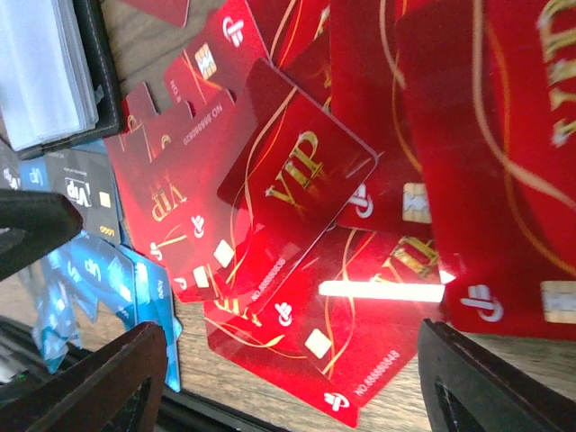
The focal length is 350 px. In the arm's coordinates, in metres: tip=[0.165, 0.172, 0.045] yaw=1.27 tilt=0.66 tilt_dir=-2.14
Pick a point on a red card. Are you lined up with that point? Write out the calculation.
Red card: at (217, 62)
Where the gripper would land if it went straight down: (350, 295)
Offset right in the image ≈ -0.057 m
Offset up in the image ≈ 0.078 m
Image right, in the arm's axes = (cos(yaw), sin(yaw)) = (cos(1.27), sin(1.27)) = (0.296, 0.955)
Image up, in the arm's axes = (-sin(yaw), cos(yaw)) = (-0.955, 0.296)
Move = offset right * image right + offset up * image up = -0.057 * (0.296, 0.955) + 0.078 * (-0.955, 0.296) = (-0.091, -0.031) m
New position = tip + move = (0.165, 0.172) + (-0.091, -0.031) = (0.074, 0.141) m
Distance to move = sqrt((-0.091)^2 + (-0.031)^2) = 0.096 m
Lined up (within 0.02 m)? 0.096 >= 0.02, so no
